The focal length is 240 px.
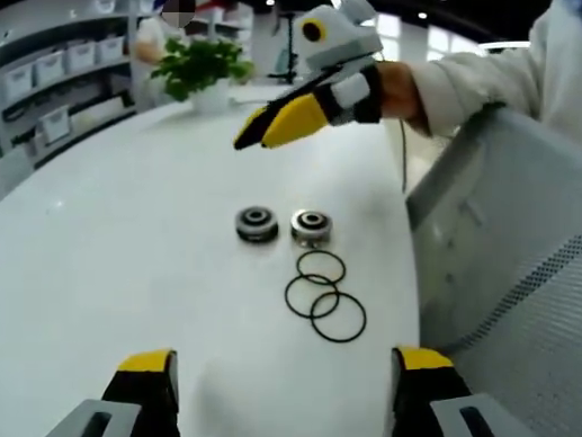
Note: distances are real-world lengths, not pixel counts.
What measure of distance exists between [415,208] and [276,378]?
29.1 centimetres

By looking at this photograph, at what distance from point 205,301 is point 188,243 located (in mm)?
76

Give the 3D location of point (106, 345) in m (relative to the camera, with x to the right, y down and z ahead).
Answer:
(-0.146, 0.097, 0.127)

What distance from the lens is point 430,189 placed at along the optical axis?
0.292m

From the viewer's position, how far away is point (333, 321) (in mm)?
166

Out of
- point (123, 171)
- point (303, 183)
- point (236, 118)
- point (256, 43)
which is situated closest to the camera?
point (303, 183)

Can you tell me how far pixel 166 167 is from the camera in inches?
15.20

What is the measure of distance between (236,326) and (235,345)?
1.6 centimetres

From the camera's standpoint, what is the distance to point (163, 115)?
2.762 feet

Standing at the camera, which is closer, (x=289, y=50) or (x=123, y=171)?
(x=123, y=171)

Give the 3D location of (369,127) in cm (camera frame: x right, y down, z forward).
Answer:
(23.2, -27.0, 64.5)

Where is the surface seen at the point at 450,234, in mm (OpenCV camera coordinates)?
(185, 14, 232)

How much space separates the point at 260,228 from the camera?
0.223m

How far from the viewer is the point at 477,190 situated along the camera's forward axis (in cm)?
20.4

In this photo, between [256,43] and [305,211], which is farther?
[256,43]

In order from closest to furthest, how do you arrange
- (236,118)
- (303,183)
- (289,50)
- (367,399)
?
(367,399) → (303,183) → (236,118) → (289,50)

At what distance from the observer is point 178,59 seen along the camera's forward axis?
609mm

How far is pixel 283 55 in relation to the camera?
69.84 inches

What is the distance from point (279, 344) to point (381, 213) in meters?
0.204

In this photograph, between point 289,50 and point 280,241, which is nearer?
point 280,241

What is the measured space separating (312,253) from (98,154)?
2.186 feet

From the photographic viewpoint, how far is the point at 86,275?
0.589ft

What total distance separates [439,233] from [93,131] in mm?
2697
